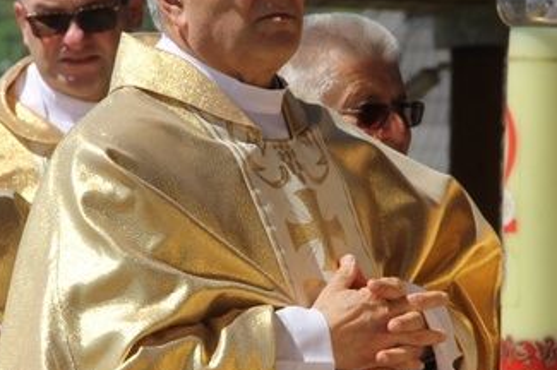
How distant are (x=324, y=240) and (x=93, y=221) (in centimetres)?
69

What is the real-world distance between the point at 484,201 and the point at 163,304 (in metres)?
12.1

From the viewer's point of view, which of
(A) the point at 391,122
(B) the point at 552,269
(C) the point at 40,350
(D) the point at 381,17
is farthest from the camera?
(D) the point at 381,17

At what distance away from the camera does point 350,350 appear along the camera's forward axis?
6.35 meters

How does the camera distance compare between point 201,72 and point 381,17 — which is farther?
point 381,17

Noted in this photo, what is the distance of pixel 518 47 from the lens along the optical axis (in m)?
3.39

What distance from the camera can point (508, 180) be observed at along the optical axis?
11.1 ft

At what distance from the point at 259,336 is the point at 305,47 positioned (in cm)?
328

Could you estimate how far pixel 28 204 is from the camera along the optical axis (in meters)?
8.56

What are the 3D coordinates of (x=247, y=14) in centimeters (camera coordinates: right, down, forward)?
(-6, -35, 689)

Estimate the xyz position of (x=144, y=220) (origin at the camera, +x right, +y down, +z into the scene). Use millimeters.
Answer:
(-257, 68, 6500)

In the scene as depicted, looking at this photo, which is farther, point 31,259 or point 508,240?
point 31,259

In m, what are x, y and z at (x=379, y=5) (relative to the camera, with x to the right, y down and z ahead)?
(0.56, -1.00, 18.89)

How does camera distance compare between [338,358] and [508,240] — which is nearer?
[508,240]

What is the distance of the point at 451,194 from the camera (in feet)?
24.6

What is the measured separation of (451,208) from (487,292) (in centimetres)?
21

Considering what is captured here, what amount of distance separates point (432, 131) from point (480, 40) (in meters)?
2.77

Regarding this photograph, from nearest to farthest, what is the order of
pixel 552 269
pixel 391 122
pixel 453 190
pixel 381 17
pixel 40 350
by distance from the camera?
pixel 552 269, pixel 40 350, pixel 453 190, pixel 391 122, pixel 381 17

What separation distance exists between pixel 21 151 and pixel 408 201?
125 inches

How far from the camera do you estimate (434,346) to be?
22.6 ft

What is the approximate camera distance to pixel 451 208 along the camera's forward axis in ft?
24.5

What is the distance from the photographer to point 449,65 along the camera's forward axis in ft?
64.4

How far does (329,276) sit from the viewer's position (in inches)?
269
